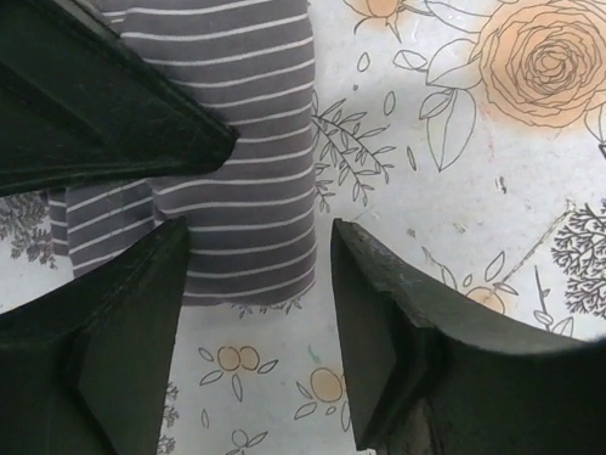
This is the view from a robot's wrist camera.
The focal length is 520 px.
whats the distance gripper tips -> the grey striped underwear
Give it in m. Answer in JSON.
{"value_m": 0.055}
